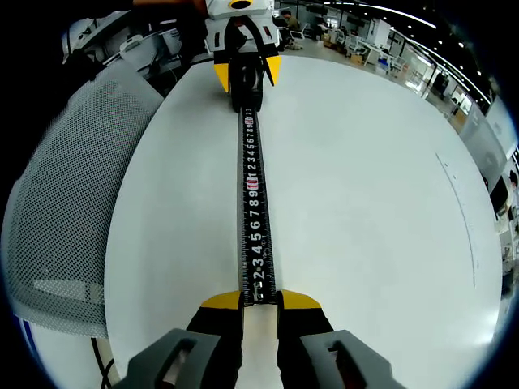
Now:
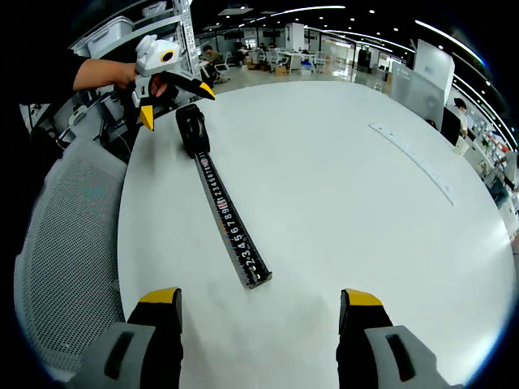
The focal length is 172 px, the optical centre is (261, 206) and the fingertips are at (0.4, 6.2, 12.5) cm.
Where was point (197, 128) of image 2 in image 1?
[252, 80]
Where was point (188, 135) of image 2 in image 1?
[239, 85]
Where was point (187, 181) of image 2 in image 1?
[223, 134]
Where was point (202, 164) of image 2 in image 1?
[245, 122]
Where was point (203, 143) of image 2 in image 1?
[254, 99]
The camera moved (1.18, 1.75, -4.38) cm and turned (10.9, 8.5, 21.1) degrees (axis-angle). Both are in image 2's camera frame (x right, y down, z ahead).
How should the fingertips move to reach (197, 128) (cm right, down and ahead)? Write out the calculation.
Same point in image 1: (252, 80)
Lens distortion: too large to triangulate
Estimated depth ≈ 25.8 cm
Right of the camera ≈ -11.0 cm
Down from the camera ≈ -13.4 cm
Offset = (right, down, depth) - fingertips = (-11.0, -13.4, 25.8) - (0.4, 6.2, 12.5) = (-11.4, -19.6, 13.3) cm
Between the fingers? no
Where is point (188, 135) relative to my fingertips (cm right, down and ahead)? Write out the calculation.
Same point in image 1: (239, 85)
Lens distortion: too large to triangulate
Estimated depth ≈ 25.9 cm
Right of the camera ≈ -12.6 cm
Down from the camera ≈ -12.2 cm
Offset = (right, down, depth) - fingertips = (-12.6, -12.2, 25.9) - (0.4, 6.2, 12.5) = (-13.0, -18.4, 13.4) cm
Between the fingers? no
